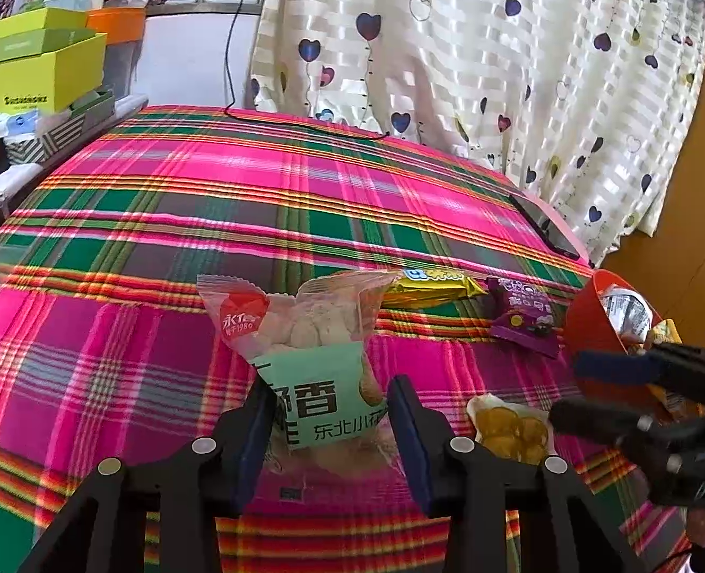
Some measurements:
The estimated depth of the spot at pixel 141,359 from the camera is 13.9 cm.
Ranking the spot at pixel 407,527 and the spot at pixel 443,171 by depth, the farther comes out as the spot at pixel 443,171.
Seen from the camera, the spot at pixel 564,390 lies at a depth of 21.4 cm.
The estimated depth of the spot at pixel 404,76 from the camera is 54.4 cm.
In camera coordinates, the spot at pixel 276,509 has a depth of 11.1 cm.
The spot at pixel 461,170 sits 56.2 cm from the camera.
